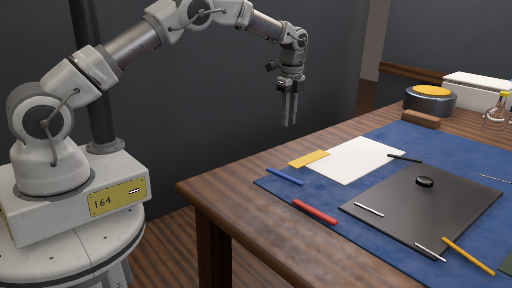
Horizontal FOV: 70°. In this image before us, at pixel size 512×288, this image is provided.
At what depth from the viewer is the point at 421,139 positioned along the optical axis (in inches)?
59.24

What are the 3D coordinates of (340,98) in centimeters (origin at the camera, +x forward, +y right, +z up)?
(309.6, 71.0, 38.3)

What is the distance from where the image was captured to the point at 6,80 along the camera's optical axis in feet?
4.87

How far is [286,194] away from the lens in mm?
1100

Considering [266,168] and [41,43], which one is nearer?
[266,168]

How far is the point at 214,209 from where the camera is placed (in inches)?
40.74

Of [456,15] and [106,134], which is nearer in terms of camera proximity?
[106,134]

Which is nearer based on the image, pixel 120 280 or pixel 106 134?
pixel 106 134

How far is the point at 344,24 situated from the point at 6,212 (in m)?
2.64

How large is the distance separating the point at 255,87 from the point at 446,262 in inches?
68.62

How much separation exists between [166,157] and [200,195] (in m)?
1.08

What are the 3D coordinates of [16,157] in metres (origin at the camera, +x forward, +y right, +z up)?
(0.662, -0.431, -0.024)

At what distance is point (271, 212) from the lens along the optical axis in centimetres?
102.8

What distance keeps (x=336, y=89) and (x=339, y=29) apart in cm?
47.9

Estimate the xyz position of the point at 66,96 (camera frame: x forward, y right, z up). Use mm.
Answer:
(656, -338, 85)

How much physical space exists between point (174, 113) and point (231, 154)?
55.0 cm

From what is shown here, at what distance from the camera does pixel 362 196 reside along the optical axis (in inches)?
42.52

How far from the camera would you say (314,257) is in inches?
34.07

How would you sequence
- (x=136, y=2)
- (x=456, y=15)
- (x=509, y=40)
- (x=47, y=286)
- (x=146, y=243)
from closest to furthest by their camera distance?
(x=47, y=286) → (x=136, y=2) → (x=146, y=243) → (x=509, y=40) → (x=456, y=15)

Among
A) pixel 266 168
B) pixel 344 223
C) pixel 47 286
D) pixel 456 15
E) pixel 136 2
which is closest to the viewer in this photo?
pixel 47 286

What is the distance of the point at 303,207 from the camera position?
1.02m

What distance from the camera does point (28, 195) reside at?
2.293 feet

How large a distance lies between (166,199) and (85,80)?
1624mm
